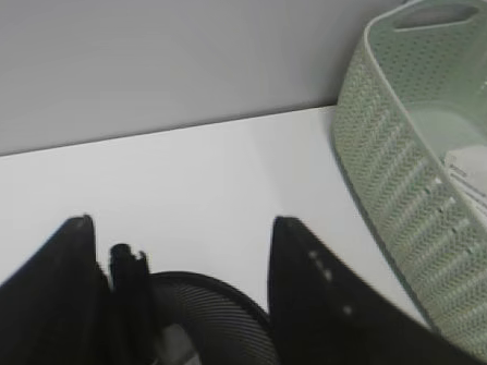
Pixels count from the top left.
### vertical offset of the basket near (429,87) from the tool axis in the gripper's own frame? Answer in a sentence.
Move 49 millimeters down.

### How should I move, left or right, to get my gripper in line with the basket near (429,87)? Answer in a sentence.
The answer is right.

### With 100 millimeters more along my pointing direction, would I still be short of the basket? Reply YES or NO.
YES.

